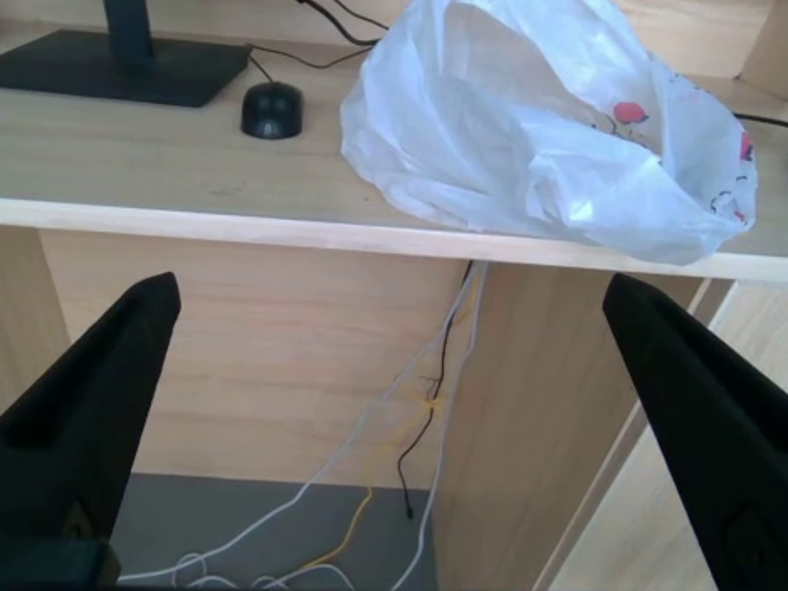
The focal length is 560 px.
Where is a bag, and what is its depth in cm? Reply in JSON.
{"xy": [543, 120], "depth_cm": 26.0}
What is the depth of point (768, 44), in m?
0.688
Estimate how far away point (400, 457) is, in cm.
119.0
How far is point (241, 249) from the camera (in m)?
0.904
